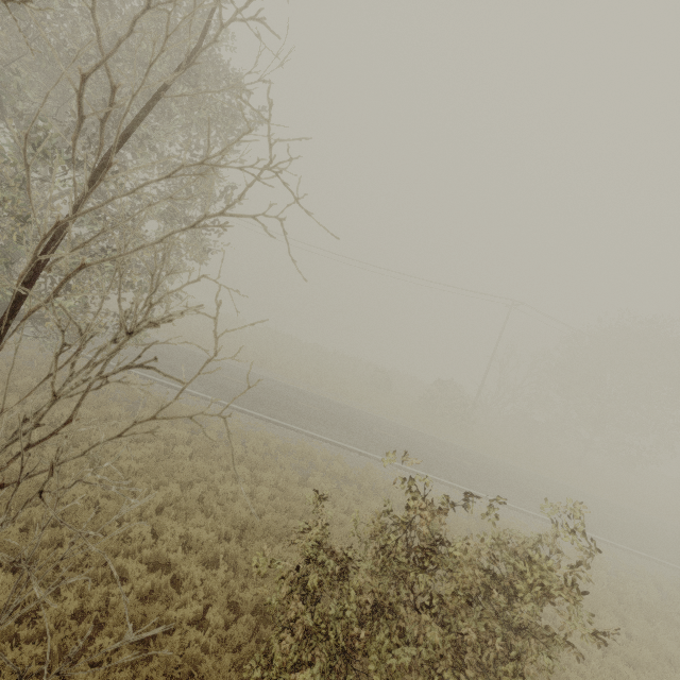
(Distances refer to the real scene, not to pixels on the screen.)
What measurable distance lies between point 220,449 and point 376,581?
338 inches

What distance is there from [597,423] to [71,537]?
34.5 m

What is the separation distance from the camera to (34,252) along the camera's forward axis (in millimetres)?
2957

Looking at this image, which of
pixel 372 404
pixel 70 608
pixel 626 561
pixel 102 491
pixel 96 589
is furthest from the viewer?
pixel 372 404

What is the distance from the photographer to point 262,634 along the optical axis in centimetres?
703

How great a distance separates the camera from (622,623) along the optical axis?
11688 mm

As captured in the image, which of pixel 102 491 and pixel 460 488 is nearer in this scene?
pixel 102 491

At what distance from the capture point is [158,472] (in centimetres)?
1069

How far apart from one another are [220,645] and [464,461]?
57.7ft

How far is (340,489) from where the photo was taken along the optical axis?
44.8 feet

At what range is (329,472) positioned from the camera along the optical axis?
14.2 metres

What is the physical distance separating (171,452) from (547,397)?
33.9 m

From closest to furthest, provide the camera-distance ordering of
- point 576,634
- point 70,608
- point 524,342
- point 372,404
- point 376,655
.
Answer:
point 376,655 → point 70,608 → point 576,634 → point 372,404 → point 524,342

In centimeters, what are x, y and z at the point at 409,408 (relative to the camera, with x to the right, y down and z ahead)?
(613, 604, 2995)

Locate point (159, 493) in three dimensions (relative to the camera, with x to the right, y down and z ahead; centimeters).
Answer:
(-485, 413, 915)

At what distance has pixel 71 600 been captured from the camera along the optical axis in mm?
5941

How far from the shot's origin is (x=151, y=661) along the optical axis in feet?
19.8

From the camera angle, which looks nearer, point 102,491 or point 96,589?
point 96,589

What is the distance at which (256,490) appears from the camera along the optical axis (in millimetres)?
11188

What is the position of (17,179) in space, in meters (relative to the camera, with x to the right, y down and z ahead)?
(-5.99, -2.99, 6.32)

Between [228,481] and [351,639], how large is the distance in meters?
6.53

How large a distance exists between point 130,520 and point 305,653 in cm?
582

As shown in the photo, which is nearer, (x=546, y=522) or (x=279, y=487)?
(x=279, y=487)
